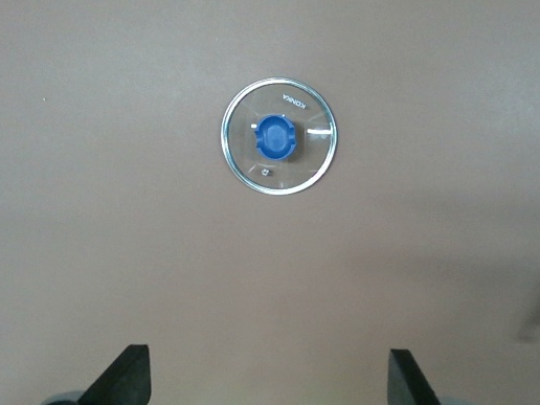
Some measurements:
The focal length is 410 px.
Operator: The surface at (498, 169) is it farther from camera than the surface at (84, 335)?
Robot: no
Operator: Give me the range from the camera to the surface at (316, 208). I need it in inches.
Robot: 24.8 inches
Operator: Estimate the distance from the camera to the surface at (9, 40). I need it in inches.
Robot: 25.4 inches
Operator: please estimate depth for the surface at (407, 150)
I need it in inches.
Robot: 23.5 inches
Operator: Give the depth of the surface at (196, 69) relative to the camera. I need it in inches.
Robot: 24.3 inches
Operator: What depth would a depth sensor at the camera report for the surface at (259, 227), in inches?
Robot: 25.4 inches
